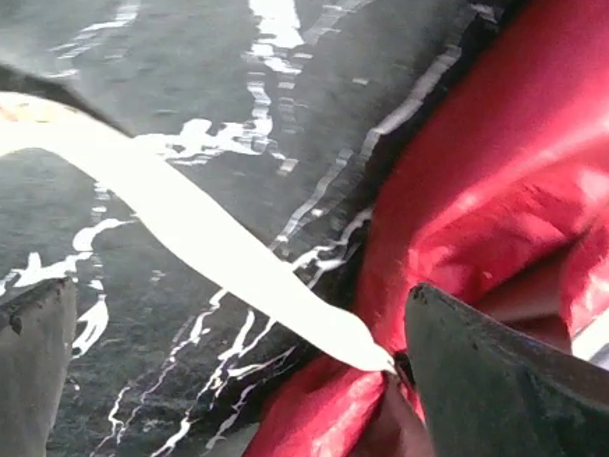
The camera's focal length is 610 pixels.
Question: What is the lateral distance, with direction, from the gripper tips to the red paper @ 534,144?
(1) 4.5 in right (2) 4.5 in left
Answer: (1) 4.5 in right

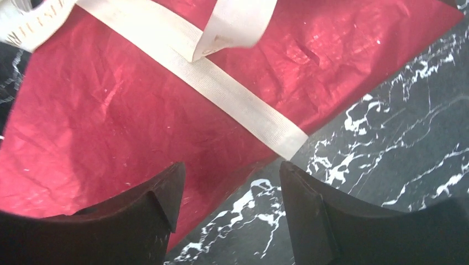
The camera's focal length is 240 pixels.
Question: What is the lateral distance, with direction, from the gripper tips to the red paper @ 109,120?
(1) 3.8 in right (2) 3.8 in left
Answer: (2) 3.8 in left

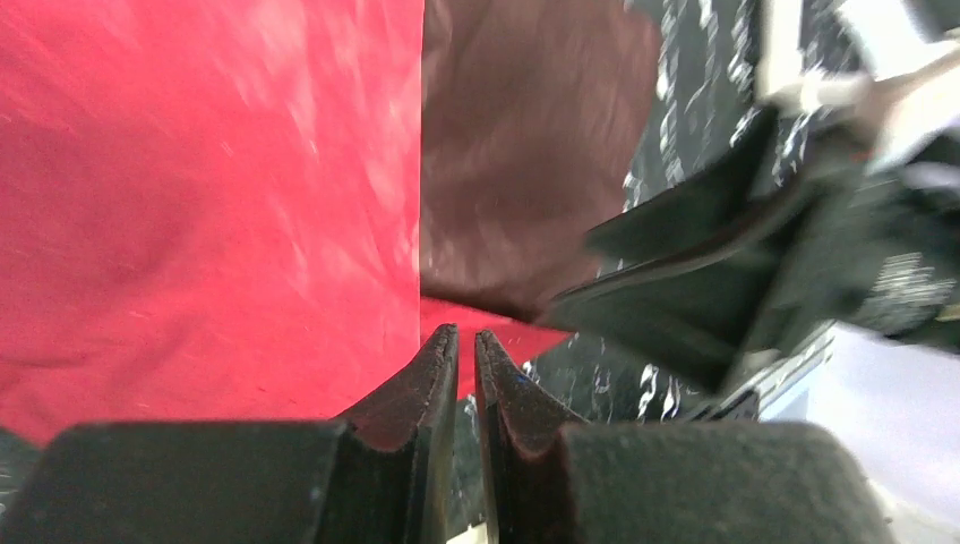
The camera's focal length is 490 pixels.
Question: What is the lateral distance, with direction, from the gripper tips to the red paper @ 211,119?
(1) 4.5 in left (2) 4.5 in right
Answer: (1) 4.5 in left

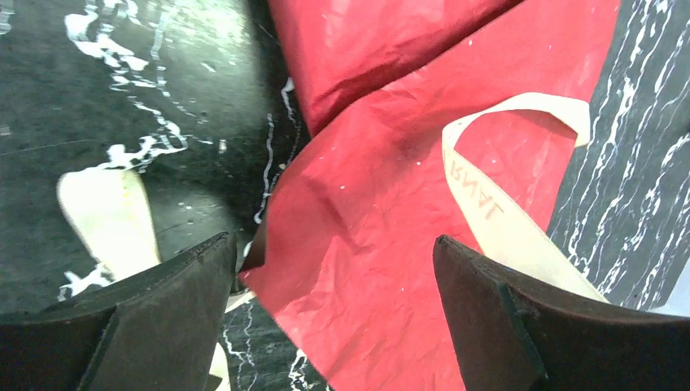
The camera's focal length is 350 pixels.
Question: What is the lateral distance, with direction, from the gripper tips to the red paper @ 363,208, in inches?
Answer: 0.6 in right

